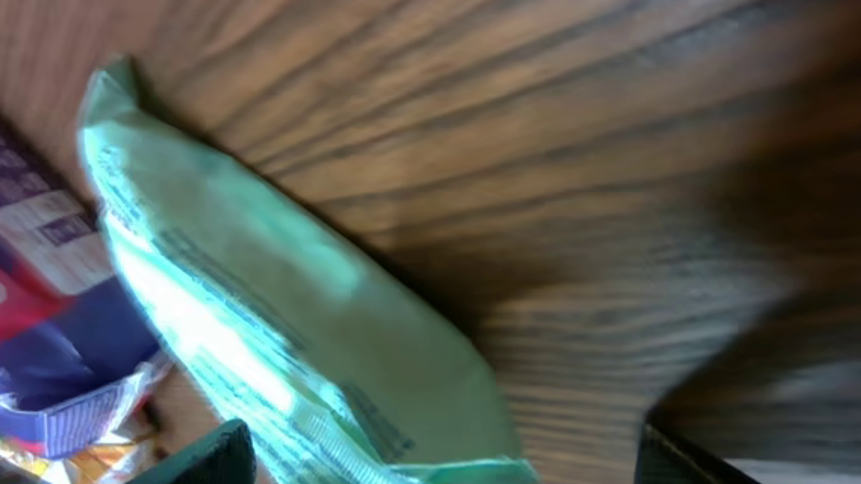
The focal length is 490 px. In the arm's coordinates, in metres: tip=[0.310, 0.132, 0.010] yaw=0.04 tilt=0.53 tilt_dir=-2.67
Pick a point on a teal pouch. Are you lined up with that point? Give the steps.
Teal pouch: pixel (321, 356)
Going straight down, the gripper lands at: (442, 448)
Offset right in the image ≈ -0.026 m
Offset up in the image ≈ 0.013 m
Image right, in the arm's axes = (cos(yaw), sin(yaw)) = (cos(0.04), sin(0.04)) = (0.999, 0.040)
Image up, in the arm's axes = (-sin(yaw), cos(yaw)) = (-0.040, 0.999)
Move = offset right × image right + offset up × image up = -0.026 × (0.999, 0.040) + 0.013 × (-0.040, 0.999) = (-0.026, 0.012) m
Goal = tip + move = (0.310, 0.132) + (-0.026, 0.012) = (0.284, 0.144) m
Length of the move = √((-0.026)² + 0.012²) = 0.029 m
Lined up (within 0.02 m)? 0.029 ≥ 0.02, so no
